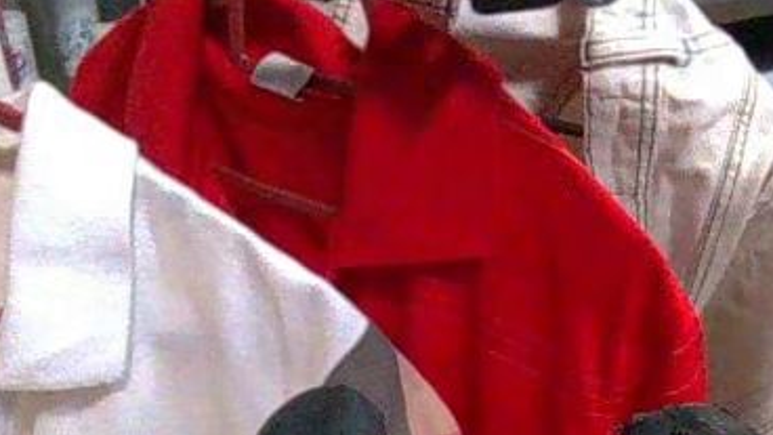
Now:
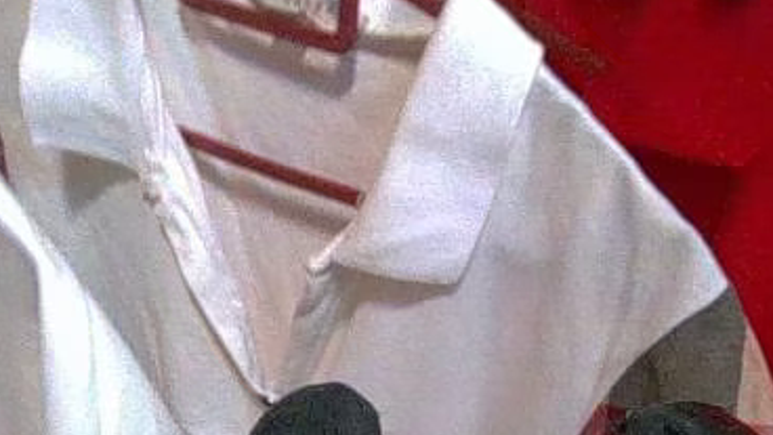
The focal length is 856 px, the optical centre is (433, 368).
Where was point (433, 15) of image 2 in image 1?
[14, 128]
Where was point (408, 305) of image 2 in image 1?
[84, 409]
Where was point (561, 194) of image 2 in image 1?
[196, 274]
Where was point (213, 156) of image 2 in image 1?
out of view
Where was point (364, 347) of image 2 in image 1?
out of view
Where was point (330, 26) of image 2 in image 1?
out of view
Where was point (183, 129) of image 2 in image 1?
out of view
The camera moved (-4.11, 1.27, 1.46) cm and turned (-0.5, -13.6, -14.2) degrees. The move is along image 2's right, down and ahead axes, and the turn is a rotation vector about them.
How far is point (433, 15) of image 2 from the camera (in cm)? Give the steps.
Match in image 1: (14, 128)
Lens distortion: small
With the camera's turn undone = (14, 128) rotated by (0.5, 13.6, 14.2) degrees = (306, 73)
Parallax in x = 306 - 433 = -127 px
Pixels from centre = 306 - 433 = -127 px
Depth = (focal length · move right - pixels from centre · move ahead) / parallax = (856 · (-4.11) - (-127) · 1.46) / (-127) = (-3518.16 - (-185.42)) / (-127) = -3332.74 / (-127) = 26.2 cm
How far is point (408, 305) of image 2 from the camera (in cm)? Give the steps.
Match in image 1: (84, 409)
Lens distortion: small
With the camera's turn undone = (84, 409) rotated by (0.5, 13.6, 14.2) degrees = (303, 342)
Parallax in x = 303 - 408 = -105 px
Pixels from centre = 303 - 433 = -130 px
Depth = (focal length · move right - pixels from centre · move ahead) / parallax = (856 · (-4.11) - (-130) · 1.46) / (-105) = (-3518.16 - (-189.8)) / (-105) = -3328.36 / (-105) = 31.7 cm
